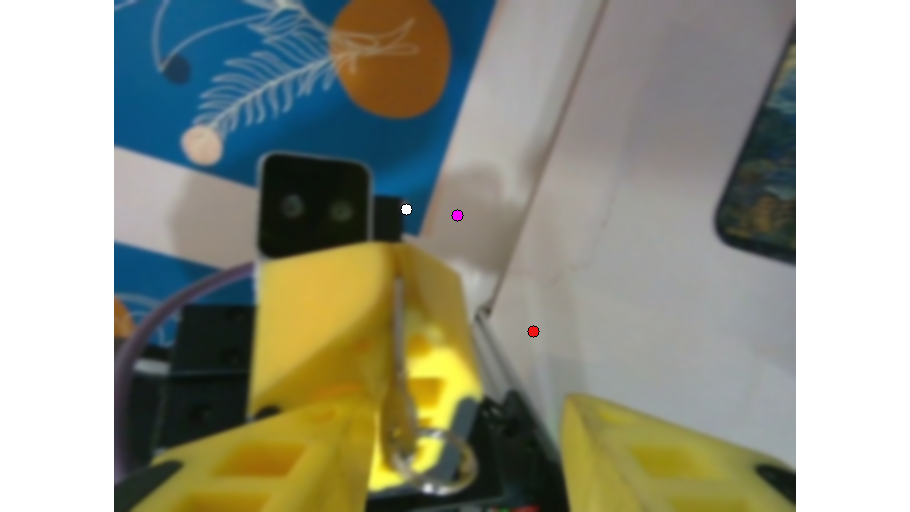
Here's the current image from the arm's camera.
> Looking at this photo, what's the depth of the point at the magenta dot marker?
66.8 centimeters
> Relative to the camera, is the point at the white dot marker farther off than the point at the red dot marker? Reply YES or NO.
YES
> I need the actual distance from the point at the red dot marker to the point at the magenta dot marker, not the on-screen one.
23.0 centimeters
